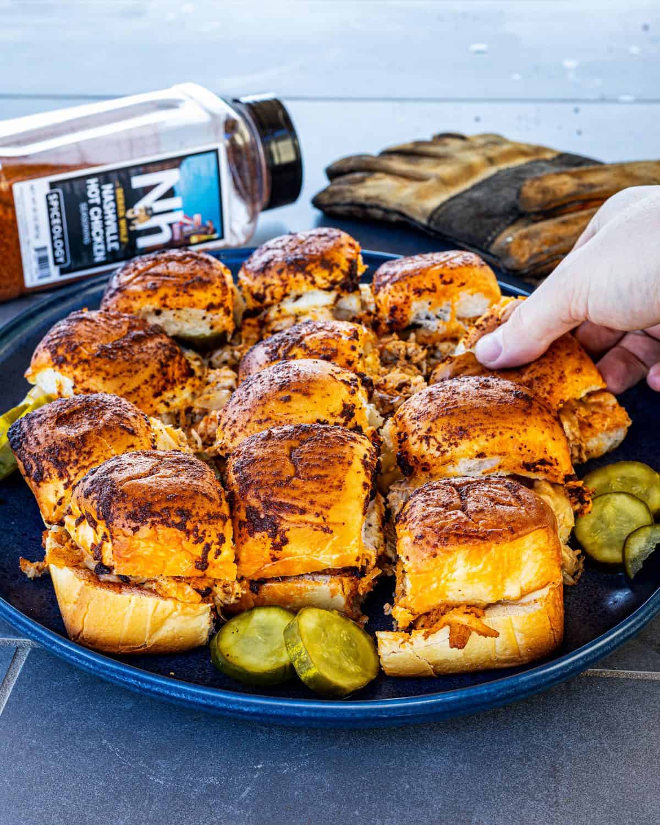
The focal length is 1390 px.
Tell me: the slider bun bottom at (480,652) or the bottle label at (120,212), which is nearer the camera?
slider bun bottom
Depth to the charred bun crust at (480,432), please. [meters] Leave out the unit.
0.477
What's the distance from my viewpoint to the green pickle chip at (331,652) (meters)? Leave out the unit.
0.427
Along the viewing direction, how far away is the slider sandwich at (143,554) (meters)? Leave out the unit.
0.434
